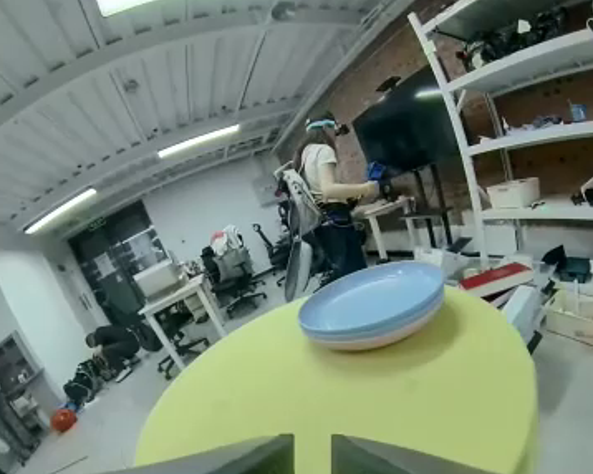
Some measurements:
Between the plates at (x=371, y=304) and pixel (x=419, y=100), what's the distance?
About 199.8 centimetres, straight-line.
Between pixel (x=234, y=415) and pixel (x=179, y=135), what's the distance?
About 420.0 centimetres, straight-line.
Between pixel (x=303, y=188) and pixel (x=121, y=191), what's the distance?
About 438.9 centimetres, straight-line.
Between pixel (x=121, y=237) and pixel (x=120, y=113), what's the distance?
About 296.7 centimetres, straight-line.
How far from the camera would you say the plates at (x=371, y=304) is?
Approximately 42.0 centimetres.
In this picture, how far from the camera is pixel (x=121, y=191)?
The camera is 442.5 centimetres from pixel (x=121, y=191).
